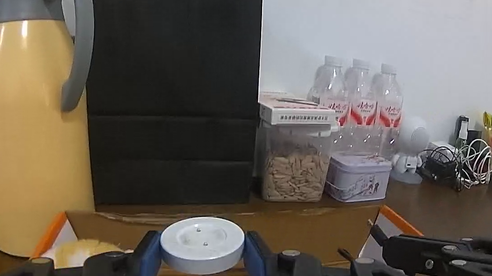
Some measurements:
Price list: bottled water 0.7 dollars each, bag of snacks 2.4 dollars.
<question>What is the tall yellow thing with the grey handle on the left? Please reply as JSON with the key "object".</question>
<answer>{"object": "jug"}</answer>
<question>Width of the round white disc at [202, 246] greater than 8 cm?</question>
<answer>no</answer>
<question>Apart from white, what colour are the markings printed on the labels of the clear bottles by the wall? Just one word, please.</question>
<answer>Red</answer>
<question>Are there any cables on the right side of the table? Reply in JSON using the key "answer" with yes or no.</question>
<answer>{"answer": "yes"}</answer>
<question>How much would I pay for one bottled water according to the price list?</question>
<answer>One bottled water costs 0.7 dollars.</answer>
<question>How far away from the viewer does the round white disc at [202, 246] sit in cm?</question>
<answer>~13.2 cm</answer>
